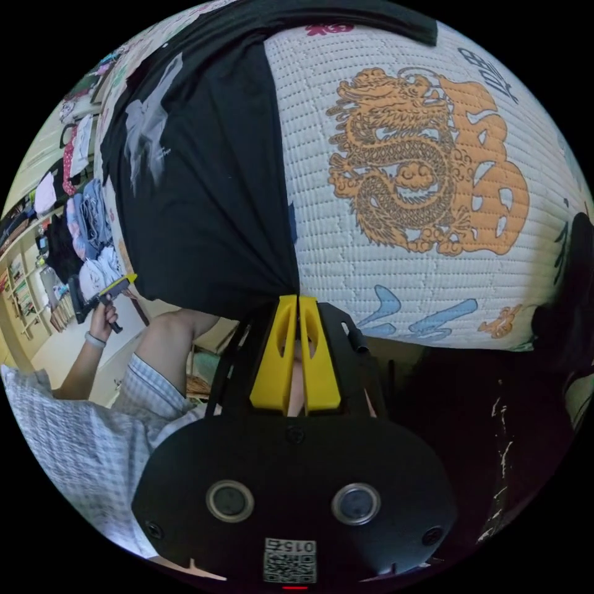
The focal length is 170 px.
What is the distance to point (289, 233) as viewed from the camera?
0.454 ft

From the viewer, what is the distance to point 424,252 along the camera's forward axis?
10.8 centimetres

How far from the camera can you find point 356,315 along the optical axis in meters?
0.159

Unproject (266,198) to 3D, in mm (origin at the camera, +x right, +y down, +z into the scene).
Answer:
(-27, -87, 131)

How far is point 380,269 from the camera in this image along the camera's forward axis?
128mm

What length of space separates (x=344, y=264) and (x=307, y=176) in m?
0.077

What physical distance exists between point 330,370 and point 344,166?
0.130 meters

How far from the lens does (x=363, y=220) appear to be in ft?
0.378

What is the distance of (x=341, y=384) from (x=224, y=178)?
18.5cm

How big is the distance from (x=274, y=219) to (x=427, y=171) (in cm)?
12.5

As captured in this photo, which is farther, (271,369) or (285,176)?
(285,176)

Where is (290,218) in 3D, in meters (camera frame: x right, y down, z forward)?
(-0.007, -0.071, 0.138)

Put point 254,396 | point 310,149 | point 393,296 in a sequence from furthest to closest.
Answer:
1. point 393,296
2. point 310,149
3. point 254,396

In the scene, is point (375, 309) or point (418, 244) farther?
point (375, 309)

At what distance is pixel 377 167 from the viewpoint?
0.091m

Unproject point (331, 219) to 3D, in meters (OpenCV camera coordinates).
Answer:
(0.025, -0.063, 0.125)

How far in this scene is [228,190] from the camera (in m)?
0.137

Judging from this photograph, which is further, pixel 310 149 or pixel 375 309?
pixel 375 309

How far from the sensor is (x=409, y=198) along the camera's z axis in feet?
0.305

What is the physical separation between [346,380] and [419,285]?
0.350 feet

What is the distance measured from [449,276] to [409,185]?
0.252ft

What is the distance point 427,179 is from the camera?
0.081m

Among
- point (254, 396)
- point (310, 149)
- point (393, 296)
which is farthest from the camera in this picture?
point (393, 296)
